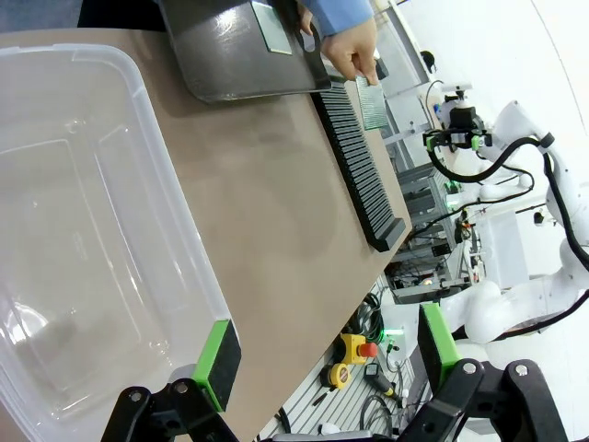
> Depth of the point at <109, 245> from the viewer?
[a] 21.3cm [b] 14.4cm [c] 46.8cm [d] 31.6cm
[d] 31.6cm
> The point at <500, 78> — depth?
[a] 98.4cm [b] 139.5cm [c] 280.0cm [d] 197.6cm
[c] 280.0cm
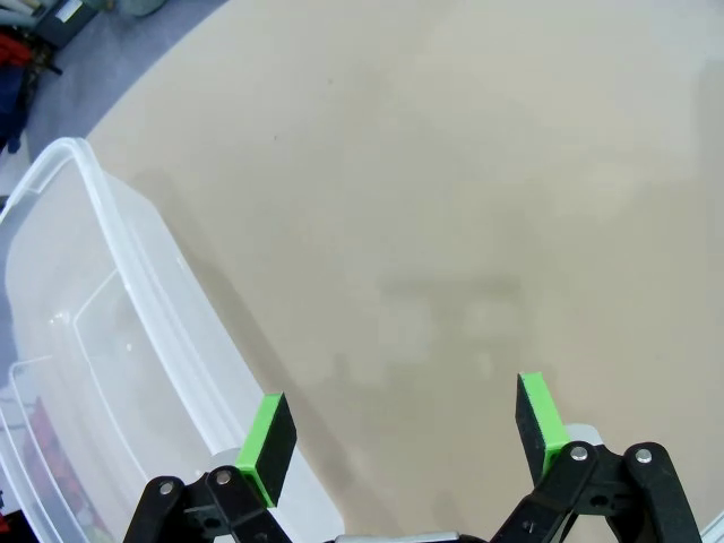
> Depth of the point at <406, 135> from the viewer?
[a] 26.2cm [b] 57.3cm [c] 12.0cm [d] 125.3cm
[a] 26.2cm
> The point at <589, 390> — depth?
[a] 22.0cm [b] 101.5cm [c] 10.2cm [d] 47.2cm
[a] 22.0cm
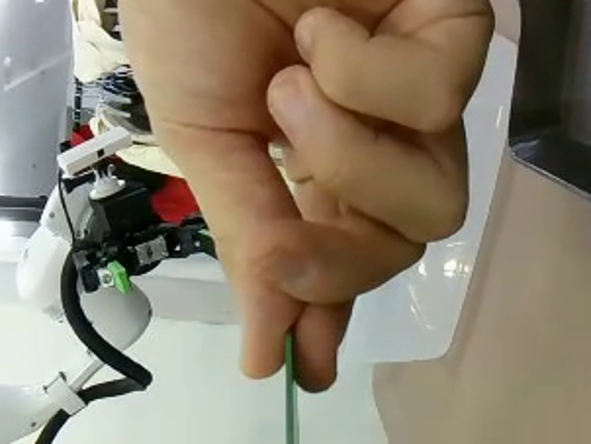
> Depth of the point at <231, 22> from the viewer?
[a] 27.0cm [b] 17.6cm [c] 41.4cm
[b] 17.6cm
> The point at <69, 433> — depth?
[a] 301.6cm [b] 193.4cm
[b] 193.4cm
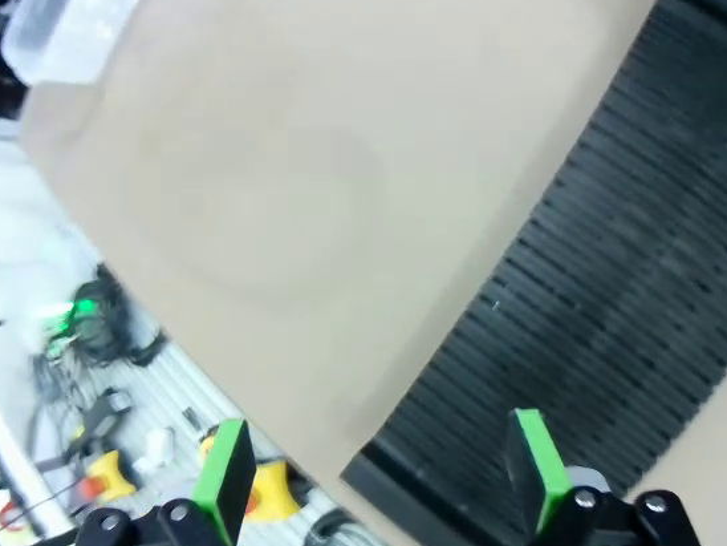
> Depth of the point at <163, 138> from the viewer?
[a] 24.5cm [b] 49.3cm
[b] 49.3cm
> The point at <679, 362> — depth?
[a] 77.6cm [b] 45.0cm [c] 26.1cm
[c] 26.1cm
